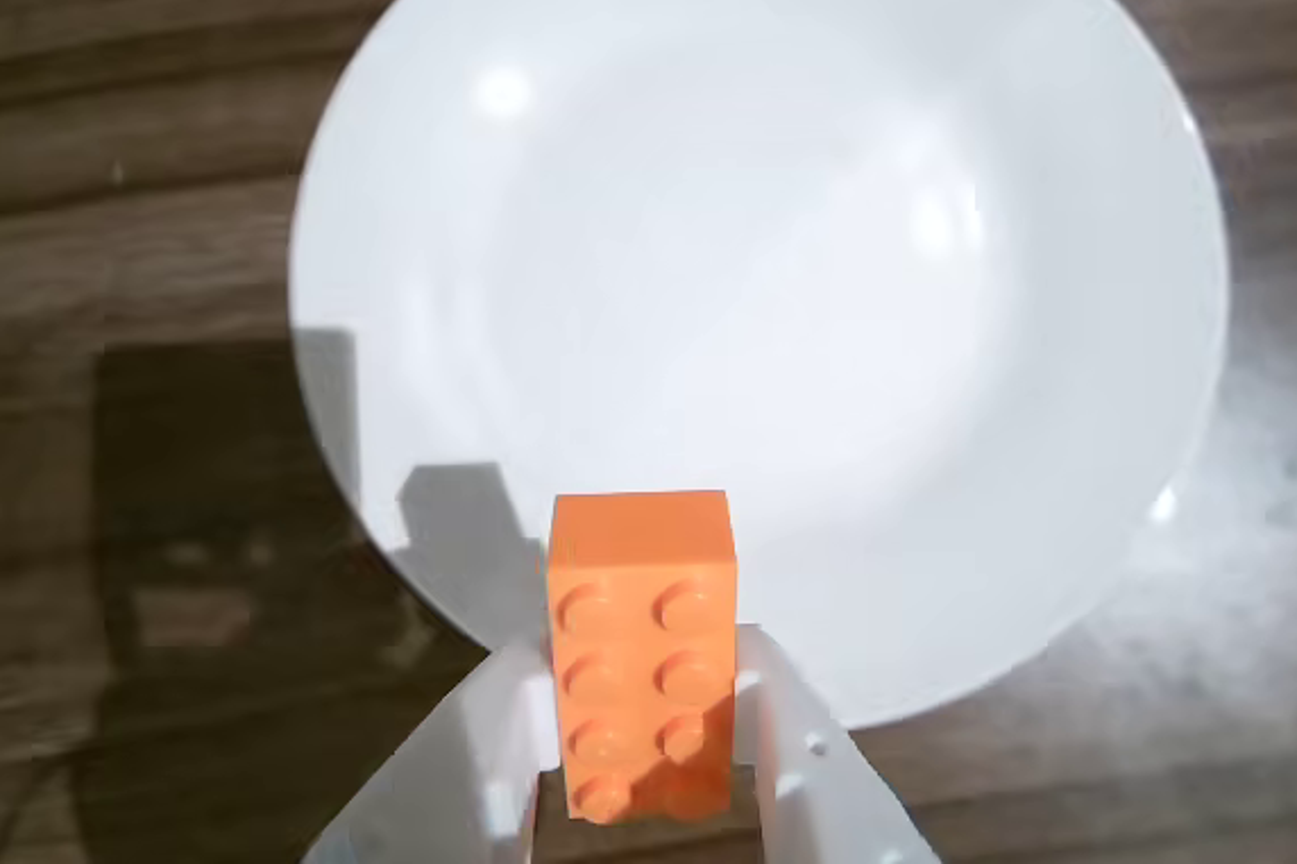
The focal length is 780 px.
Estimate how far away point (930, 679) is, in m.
0.143
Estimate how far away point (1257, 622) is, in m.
0.155
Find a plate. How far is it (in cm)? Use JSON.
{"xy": [867, 119], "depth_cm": 17.5}
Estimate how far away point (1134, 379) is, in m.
0.149
